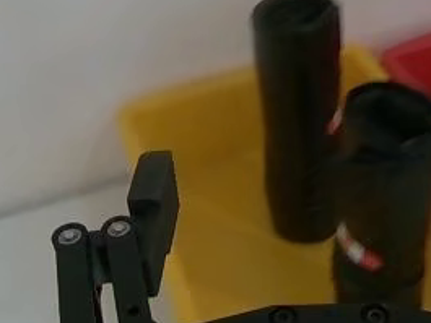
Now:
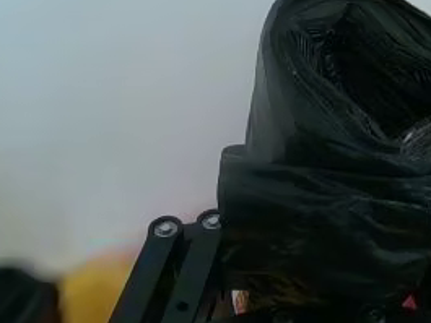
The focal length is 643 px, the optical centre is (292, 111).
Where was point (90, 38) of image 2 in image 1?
out of view
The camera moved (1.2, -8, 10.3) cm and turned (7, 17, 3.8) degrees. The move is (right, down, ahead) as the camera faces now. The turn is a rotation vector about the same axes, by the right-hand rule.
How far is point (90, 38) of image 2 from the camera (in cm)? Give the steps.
In image 1: out of view, so can't triangulate
Depth by eye ≈ 28.7 cm
